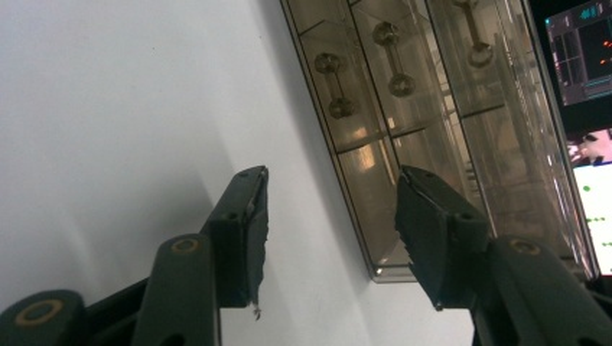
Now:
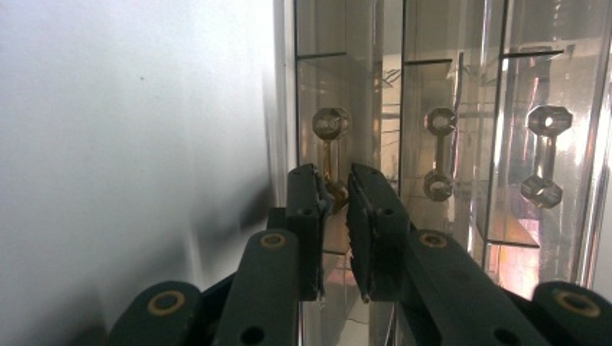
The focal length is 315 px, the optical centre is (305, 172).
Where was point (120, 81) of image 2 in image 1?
[141, 51]
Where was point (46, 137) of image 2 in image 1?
[113, 77]
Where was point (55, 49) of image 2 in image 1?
[108, 38]
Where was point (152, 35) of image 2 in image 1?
[153, 26]
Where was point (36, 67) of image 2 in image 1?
[102, 46]
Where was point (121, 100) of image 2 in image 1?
[144, 60]
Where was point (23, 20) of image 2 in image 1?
[93, 27]
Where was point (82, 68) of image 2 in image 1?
[121, 45]
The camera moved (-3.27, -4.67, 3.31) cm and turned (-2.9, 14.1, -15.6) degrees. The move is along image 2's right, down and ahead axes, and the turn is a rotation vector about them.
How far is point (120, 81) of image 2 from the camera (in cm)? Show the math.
Match in image 1: (141, 51)
Lens distortion: small
Corrected for the turn = (141, 51) rotated by (2.9, -14.1, 15.6) degrees = (73, -50)
Parallax in y = -50 − 81 = -131 px
Pixels from centre = -50 − 172 = -222 px
Depth = (focal length × move down − pixels from centre × move ahead) ÷ parallax = (315 × (-4.67) − (-222) × 3.31) ÷ (-131) = (-1471.05 − (-734.82)) ÷ (-131) = -736.23 ÷ (-131) = 5.6 cm
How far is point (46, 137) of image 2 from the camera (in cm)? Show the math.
Match in image 1: (113, 77)
Lens distortion: small
Corrected for the turn = (113, 77) rotated by (2.9, -14.1, 15.6) degrees = (26, -34)
Parallax in y = -34 − 137 = -171 px
Pixels from centre = -34 − 172 = -206 px
Depth = (focal length × move down − pixels from centre × move ahead) ÷ parallax = (315 × (-4.67) − (-206) × 3.31) ÷ (-171) = (-1471.05 − (-681.86)) ÷ (-171) = -789.19 ÷ (-171) = 4.6 cm
